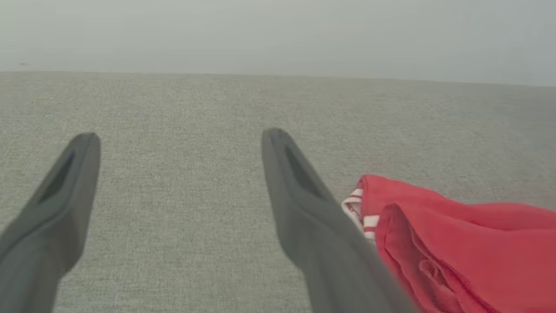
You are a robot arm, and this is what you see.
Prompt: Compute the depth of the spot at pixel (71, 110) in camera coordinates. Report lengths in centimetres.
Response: 37 cm.

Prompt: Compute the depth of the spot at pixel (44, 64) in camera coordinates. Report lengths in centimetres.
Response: 60 cm.

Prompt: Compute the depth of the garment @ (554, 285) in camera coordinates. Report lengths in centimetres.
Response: 25 cm.

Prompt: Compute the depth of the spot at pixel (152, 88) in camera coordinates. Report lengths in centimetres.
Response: 43 cm.

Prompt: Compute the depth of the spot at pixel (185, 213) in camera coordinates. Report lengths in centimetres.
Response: 28 cm.

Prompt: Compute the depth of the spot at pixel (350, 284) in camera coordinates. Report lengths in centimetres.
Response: 7 cm.

